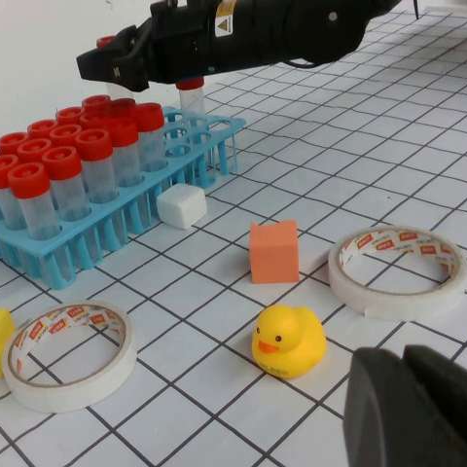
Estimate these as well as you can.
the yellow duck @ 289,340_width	5 cm.
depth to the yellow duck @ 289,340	38 cm.
